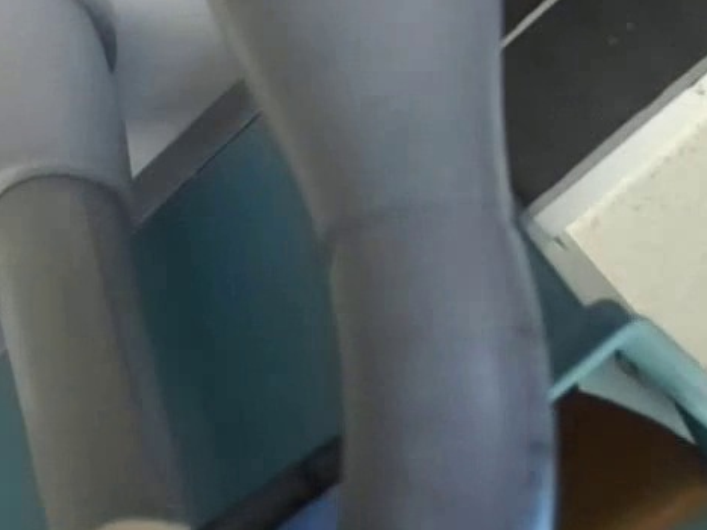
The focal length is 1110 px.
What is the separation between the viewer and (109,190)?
23.5 centimetres

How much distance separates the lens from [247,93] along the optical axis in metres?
0.288

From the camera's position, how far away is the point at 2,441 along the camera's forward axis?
279 mm

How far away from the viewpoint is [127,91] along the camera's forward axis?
0.285 m

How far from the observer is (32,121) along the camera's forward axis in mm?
234

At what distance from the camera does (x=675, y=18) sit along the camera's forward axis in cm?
21.7

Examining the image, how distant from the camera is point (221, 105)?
0.292 m

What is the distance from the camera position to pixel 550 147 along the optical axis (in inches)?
8.72

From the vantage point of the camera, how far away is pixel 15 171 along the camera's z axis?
22.7cm
